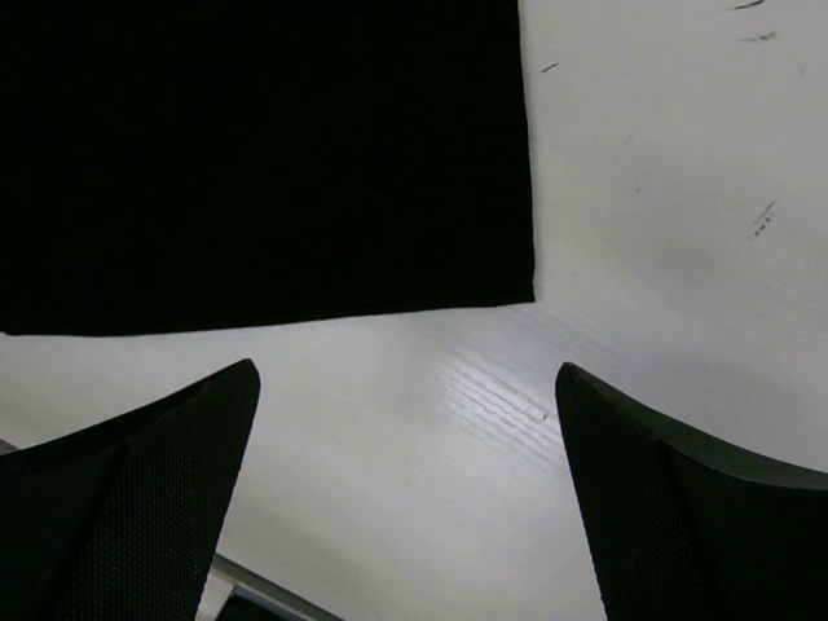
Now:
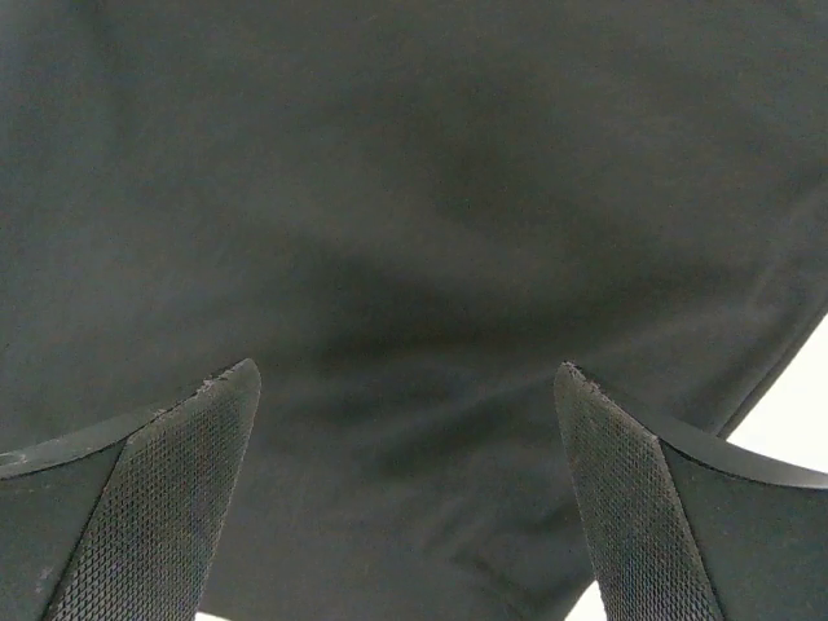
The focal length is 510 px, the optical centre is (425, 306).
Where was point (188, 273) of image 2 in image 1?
out of view
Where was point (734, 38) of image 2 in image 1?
out of view
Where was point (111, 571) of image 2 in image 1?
on the gripper
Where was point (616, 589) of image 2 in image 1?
on the gripper
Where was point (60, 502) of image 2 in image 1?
on the gripper
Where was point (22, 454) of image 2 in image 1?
on the gripper
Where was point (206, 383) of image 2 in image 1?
on the gripper
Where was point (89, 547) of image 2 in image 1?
on the gripper
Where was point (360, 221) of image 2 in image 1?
out of view
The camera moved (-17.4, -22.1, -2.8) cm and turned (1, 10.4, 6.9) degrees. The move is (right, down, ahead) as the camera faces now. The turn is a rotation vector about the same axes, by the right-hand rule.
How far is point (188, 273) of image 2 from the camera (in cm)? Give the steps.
Same point in image 1: out of view, so can't triangulate
Depth by eye ≈ 18.7 cm
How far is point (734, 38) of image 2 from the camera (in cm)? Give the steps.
Same point in image 1: out of view, so can't triangulate
Depth by eye ≈ 18.2 cm
